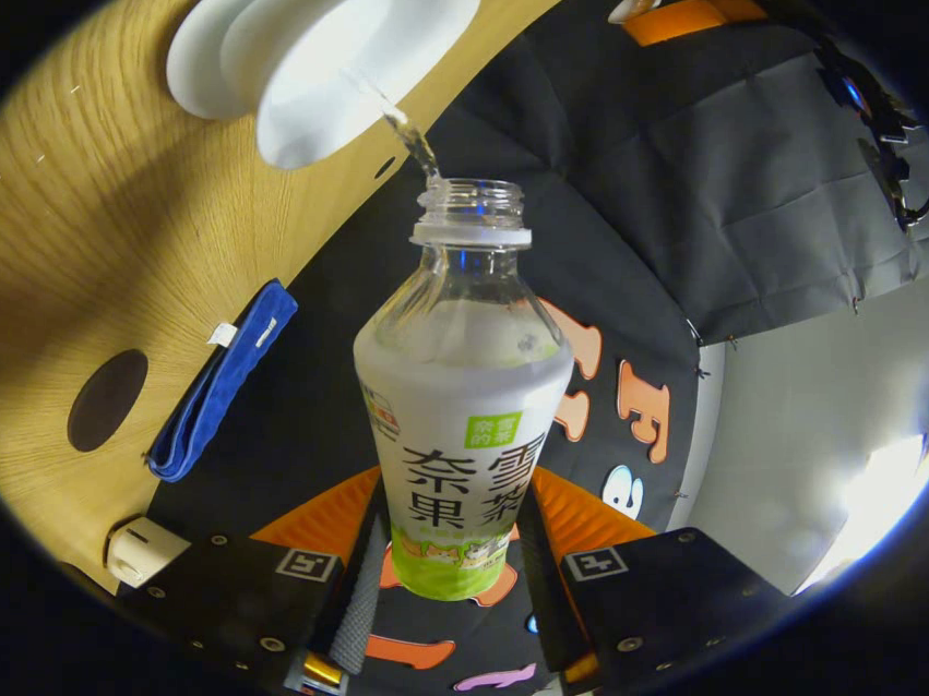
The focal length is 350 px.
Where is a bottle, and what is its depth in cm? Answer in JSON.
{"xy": [463, 354], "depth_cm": 6.7}
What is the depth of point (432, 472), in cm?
7.4
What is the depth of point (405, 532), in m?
0.092
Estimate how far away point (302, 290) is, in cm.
50.6
